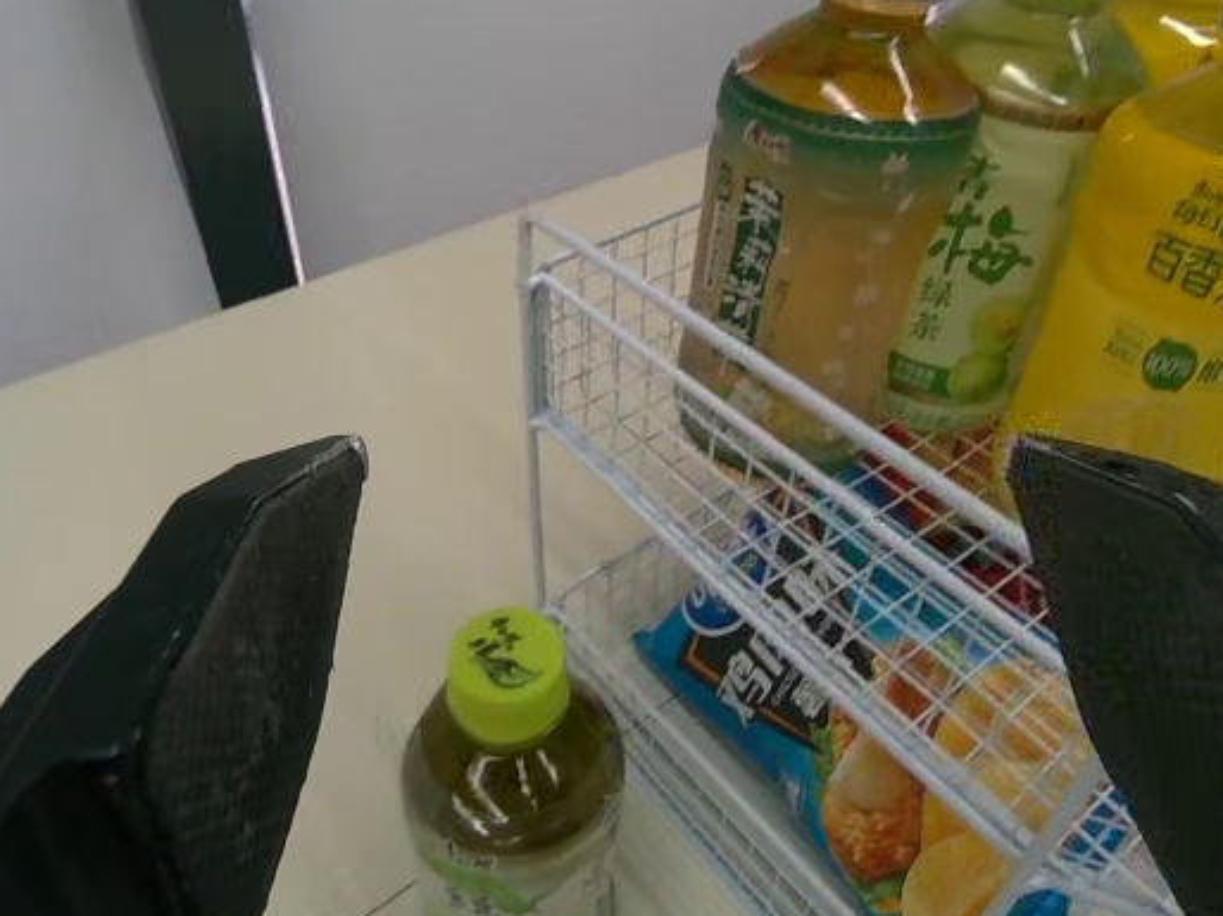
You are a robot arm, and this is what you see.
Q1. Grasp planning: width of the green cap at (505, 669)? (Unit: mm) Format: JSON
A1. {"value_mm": 29}

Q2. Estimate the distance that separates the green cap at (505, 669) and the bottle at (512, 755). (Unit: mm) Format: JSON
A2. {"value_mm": 25}

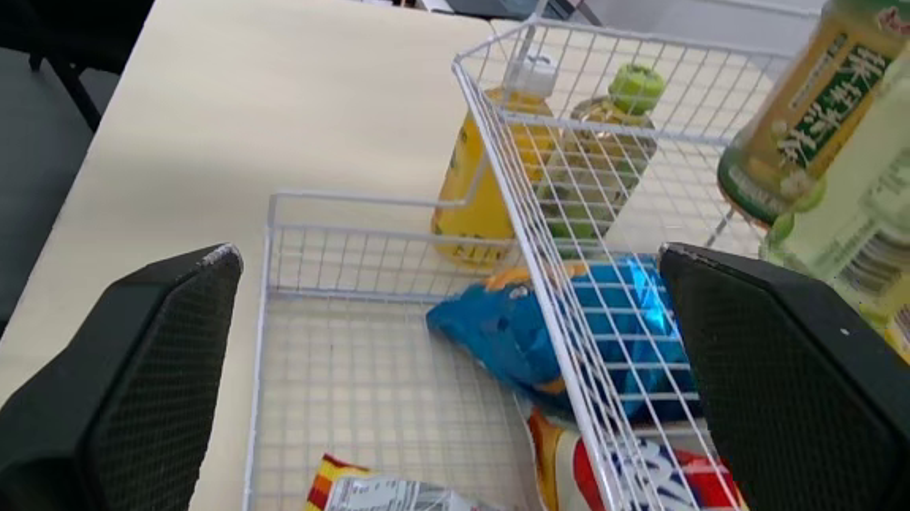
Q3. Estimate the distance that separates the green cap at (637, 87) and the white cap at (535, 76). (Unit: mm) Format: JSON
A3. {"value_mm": 70}

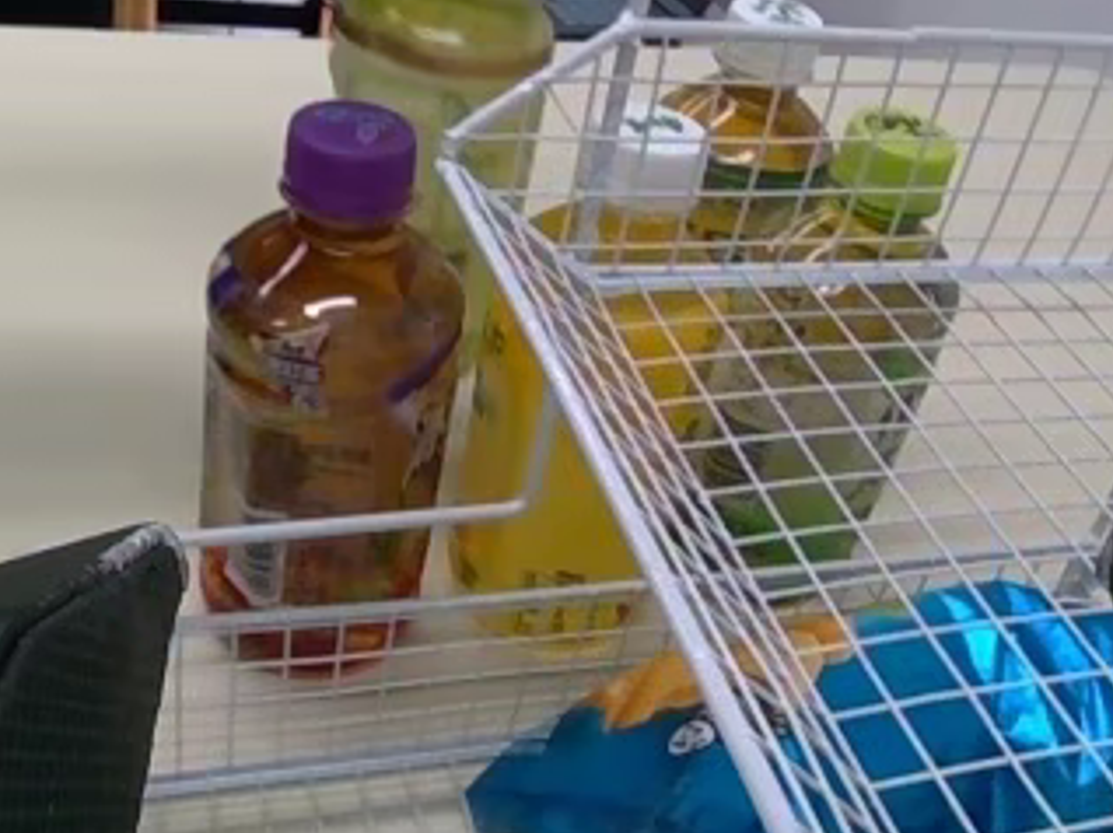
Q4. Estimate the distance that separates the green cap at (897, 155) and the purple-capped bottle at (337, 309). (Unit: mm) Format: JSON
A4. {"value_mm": 142}

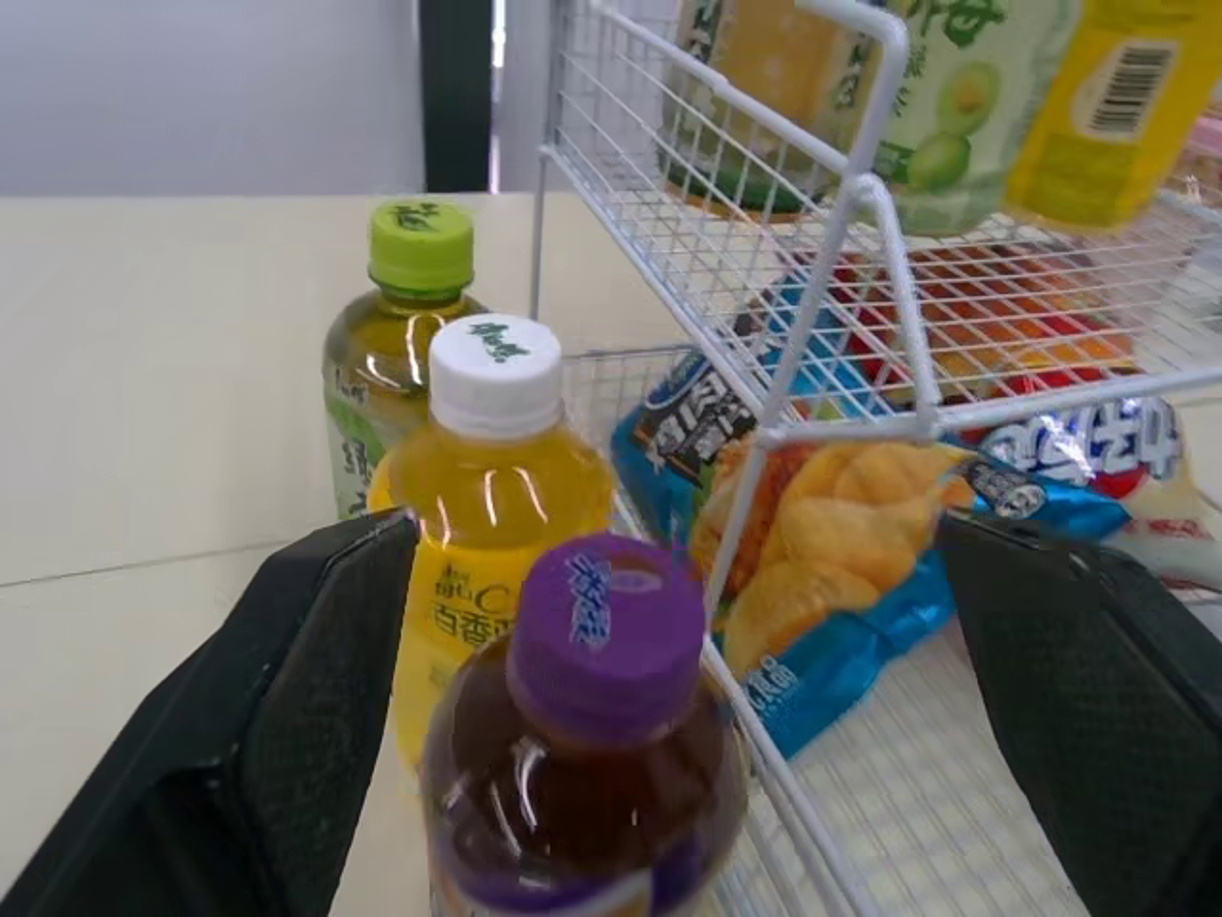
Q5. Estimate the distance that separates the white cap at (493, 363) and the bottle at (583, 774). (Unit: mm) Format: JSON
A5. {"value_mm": 85}

